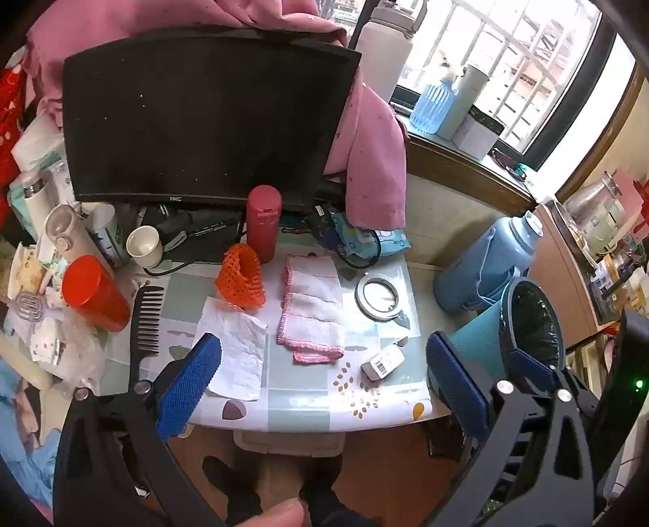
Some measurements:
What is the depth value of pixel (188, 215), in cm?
46.8cm.
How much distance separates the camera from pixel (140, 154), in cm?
30.4cm.
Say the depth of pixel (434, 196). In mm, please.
588mm.
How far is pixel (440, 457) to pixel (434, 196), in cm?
125.2cm.
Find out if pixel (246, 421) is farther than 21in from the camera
No.
